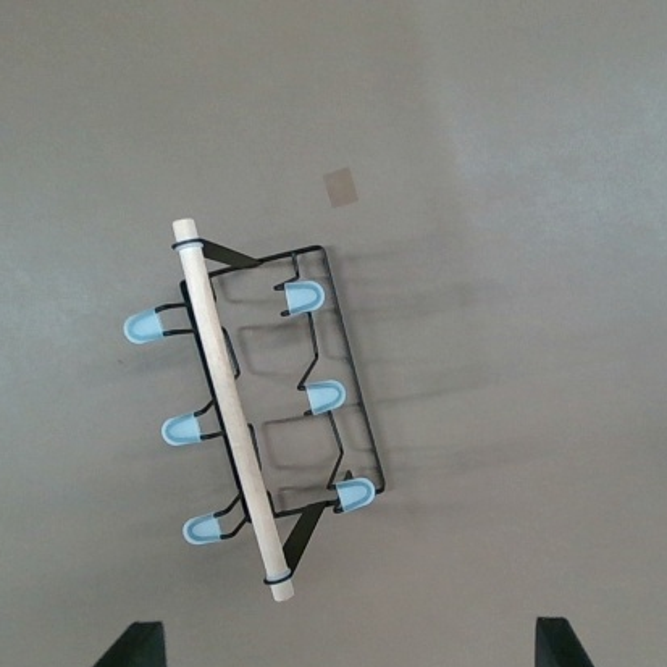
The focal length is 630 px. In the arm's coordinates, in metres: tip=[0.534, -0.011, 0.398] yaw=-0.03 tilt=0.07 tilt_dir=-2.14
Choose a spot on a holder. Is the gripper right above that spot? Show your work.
Holder: at (233, 411)
Where the gripper would land: (397, 398)
Offset right in the image ≈ -0.095 m
Offset up in the image ≈ 0.022 m, ignoring height (the point only appears below the landing spot because of the viewpoint)
Image right, in the arm's axes = (cos(yaw), sin(yaw)) = (cos(-0.03), sin(-0.03)) = (1.000, -0.030)
Image up, in the arm's axes = (-sin(yaw), cos(yaw)) = (0.030, 1.000)
Move = offset right × image right + offset up × image up = -0.095 × (1.000, -0.030) + 0.022 × (0.030, 1.000) = (-0.094, 0.025) m
New position = tip + move = (0.534, -0.011) + (-0.094, 0.025) = (0.440, 0.014) m
Length of the move = √((-0.094)² + 0.025²) = 0.097 m
Lined up (within 0.02 m)? 0.097 ≥ 0.02, so no
